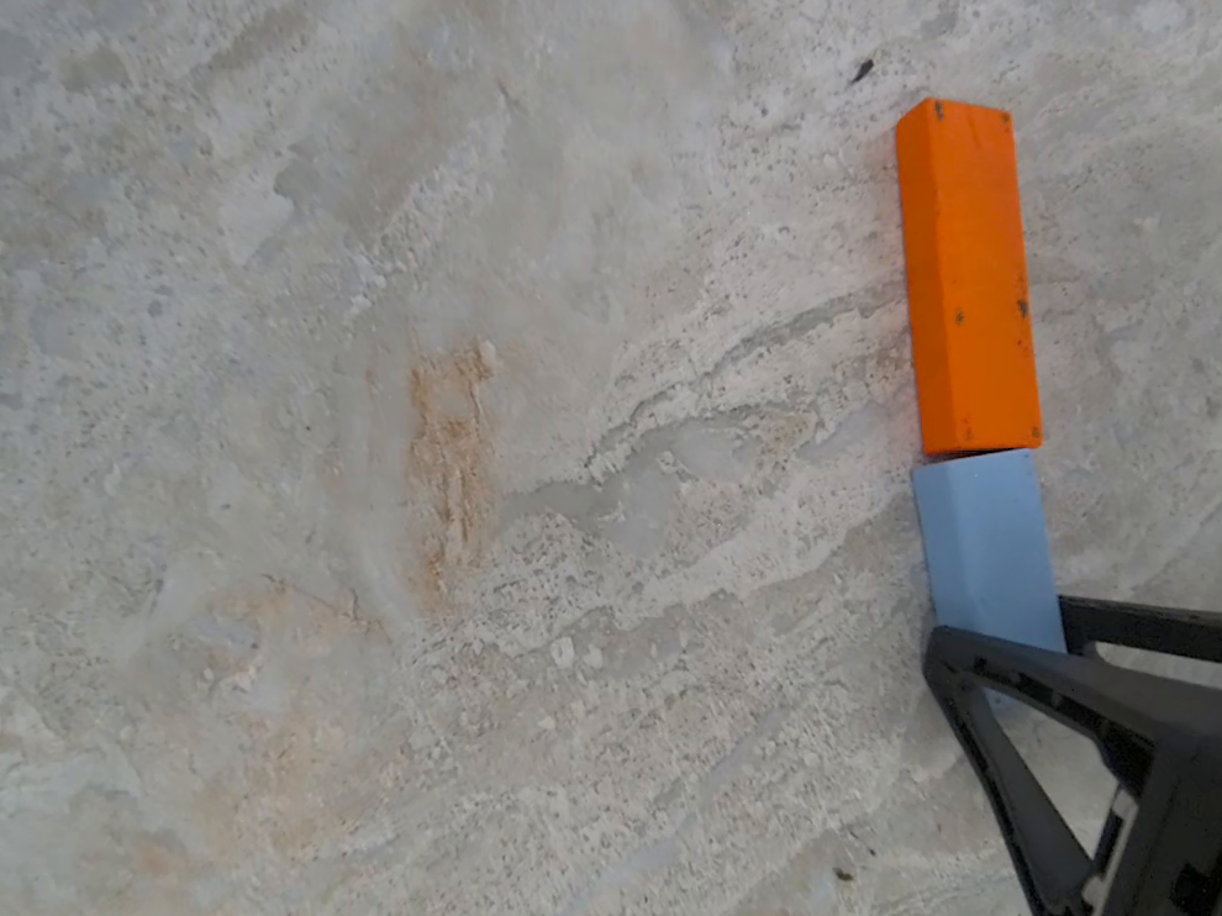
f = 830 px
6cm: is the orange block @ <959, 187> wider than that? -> No
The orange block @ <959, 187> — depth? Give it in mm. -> 221
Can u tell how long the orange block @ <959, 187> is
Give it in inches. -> 3.5
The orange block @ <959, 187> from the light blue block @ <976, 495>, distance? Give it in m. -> 0.077
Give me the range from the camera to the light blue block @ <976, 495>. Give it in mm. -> 213
